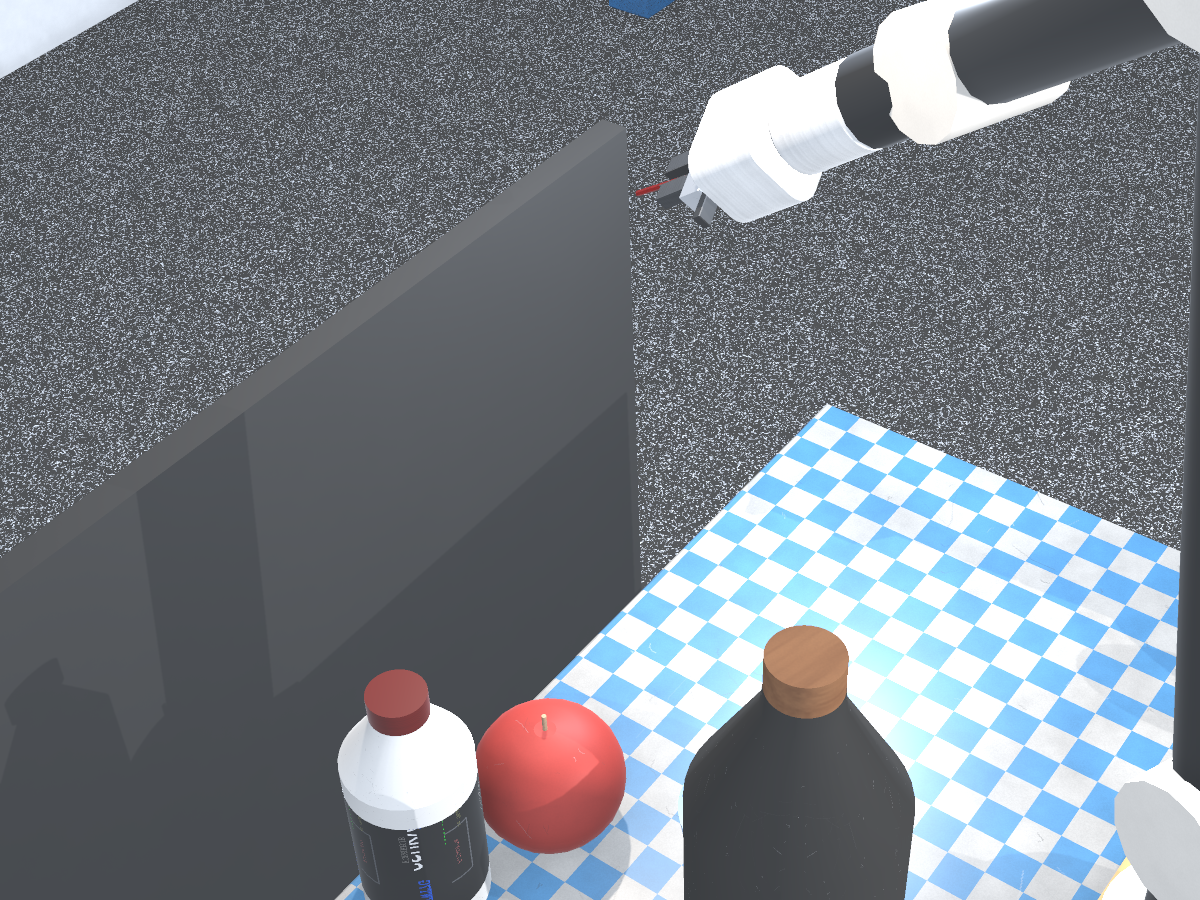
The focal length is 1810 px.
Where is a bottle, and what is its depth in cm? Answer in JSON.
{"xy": [414, 796], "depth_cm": 85.3}
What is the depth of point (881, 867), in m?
0.663
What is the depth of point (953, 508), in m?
1.144
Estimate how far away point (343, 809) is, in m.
1.249
